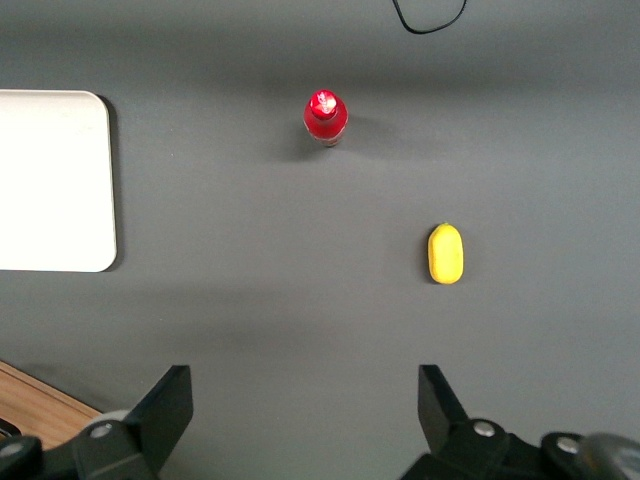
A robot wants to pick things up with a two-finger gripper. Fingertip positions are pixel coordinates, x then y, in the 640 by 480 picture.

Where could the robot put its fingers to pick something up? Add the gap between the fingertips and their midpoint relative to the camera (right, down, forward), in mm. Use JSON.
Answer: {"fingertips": [[412, 258], [470, 245]], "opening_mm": 87, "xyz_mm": [171, 17, 562]}

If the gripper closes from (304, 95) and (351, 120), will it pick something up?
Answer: Yes

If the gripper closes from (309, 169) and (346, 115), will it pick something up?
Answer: No

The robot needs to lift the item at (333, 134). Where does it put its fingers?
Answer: [[295, 119], [352, 114]]

